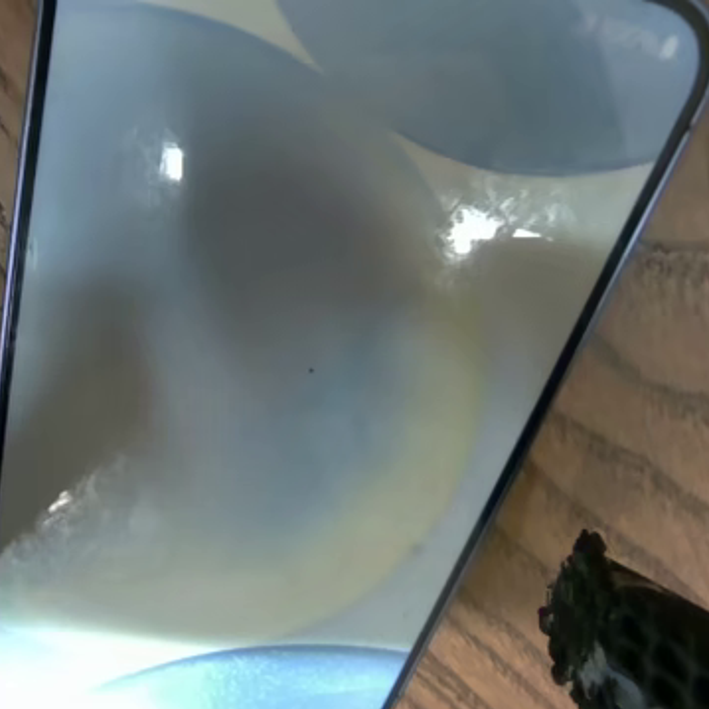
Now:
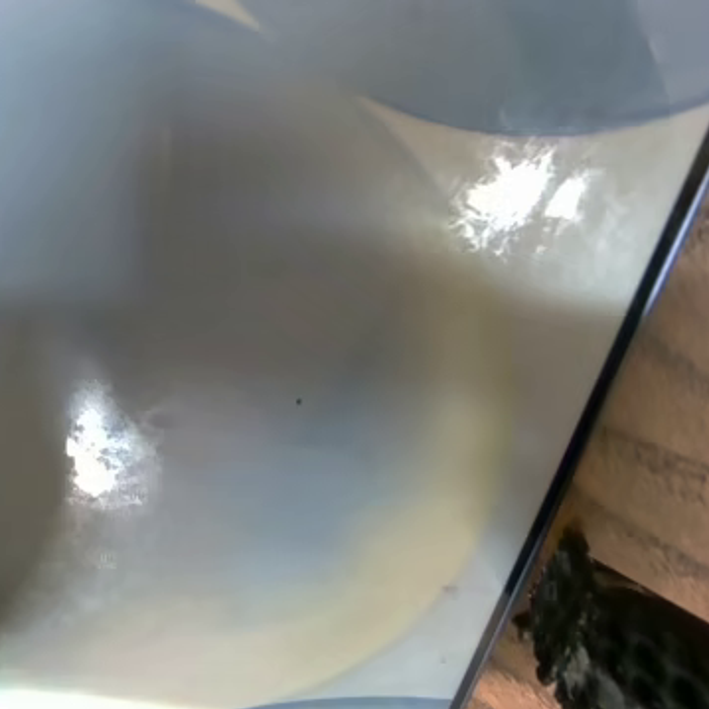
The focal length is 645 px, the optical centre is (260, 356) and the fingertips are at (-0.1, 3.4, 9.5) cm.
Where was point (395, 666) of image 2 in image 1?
[364, 618]
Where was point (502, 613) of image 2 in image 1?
[460, 571]
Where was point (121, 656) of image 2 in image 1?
[119, 596]
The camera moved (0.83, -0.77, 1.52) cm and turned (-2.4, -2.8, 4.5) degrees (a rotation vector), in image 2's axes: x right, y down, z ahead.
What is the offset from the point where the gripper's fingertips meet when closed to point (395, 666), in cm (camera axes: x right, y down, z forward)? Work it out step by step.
Match in image 1: (364, 618)
Lens distortion: small
Without the rotation = (364, 618) rotated by (2.4, 2.8, -4.5) degrees = (414, 579)
Parallax in y = 579 − 666 = -87 px
Pixels from centre = 579 − 356 = 223 px
Depth = (focal length × move down − pixels from centre × move ahead) / parallax = (645 × (-0.77) − 223 × 1.52) / (-87) = (-496.65 − 338.96) / (-87) = -835.61 / (-87) = 9.6 cm
Right of the camera = (x − centre x) × depth / focal length = (395 − 260) × 9.6 / 645 = 2.0 cm
Down from the camera = (y − centre y) × depth / focal length = (666 − 356) × 9.6 / 645 = 4.6 cm
From the fingertips = (right, down, depth) − fingertips = (2.0, 4.6, 9.6) − (-0.1, 3.4, 9.5) = (2.1, 1.2, 0.1) cm
If I closed now, would that point be between the fingertips? maybe
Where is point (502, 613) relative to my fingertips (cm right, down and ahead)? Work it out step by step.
Match in image 1: (460, 571)
Lens distortion: small
Without the rotation = (460, 571) rotated by (2.4, 2.8, -4.5) degrees = (508, 527)
Parallax in y = 527 − 613 = -86 px
Pixels from centre = 527 − 356 = 171 px
Depth = (focal length × move down − pixels from centre × move ahead) / parallax = (645 × (-0.77) − 171 × 1.52) / (-86) = (-496.65 − 259.92) / (-86) = -756.57 / (-86) = 8.8 cm
Right of the camera = (x − centre x) × depth / focal length = (502 − 260) × 8.8 / 645 = 3.3 cm
Down from the camera = (y − centre y) × depth / focal length = (613 − 356) × 8.8 / 645 = 3.5 cm
From the fingertips = (right, down, depth) − fingertips = (3.3, 3.5, 8.8) − (-0.1, 3.4, 9.5) = (3.4, 0.1, -0.7) cm
If I closed now, would that point be between the fingertips? maybe
